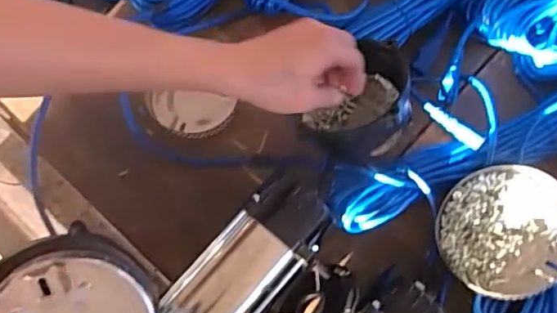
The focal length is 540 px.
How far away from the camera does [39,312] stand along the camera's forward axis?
1.062 ft

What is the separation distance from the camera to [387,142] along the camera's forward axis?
0.566 m

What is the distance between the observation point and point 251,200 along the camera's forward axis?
52.1 centimetres

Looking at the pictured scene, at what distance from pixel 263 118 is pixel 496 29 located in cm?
28.7

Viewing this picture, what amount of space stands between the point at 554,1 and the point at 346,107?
26.3 centimetres

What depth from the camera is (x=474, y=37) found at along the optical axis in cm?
67.9

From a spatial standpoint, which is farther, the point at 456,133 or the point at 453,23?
the point at 453,23

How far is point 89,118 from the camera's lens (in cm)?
64.5

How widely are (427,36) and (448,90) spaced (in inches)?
3.33

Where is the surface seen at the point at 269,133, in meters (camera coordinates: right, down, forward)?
(-0.009, -0.025, 0.630)

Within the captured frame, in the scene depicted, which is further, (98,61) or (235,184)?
(235,184)

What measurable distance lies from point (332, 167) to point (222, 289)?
19.1cm

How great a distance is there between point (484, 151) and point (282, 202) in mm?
242

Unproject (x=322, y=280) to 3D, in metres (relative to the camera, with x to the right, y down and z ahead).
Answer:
(0.046, 0.127, 0.538)

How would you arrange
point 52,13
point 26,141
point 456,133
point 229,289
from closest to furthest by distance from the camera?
point 52,13
point 229,289
point 456,133
point 26,141

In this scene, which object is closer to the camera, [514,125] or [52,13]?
[52,13]

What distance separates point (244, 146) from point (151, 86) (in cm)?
22.4

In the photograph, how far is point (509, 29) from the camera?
61.3 cm

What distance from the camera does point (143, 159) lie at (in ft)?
2.078

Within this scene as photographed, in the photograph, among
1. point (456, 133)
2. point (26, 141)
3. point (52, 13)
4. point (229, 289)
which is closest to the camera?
point (52, 13)

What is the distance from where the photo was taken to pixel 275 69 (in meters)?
0.436

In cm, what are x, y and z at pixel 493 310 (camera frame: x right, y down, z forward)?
(22.5, 16.1, 53.9)

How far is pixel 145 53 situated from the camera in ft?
1.322
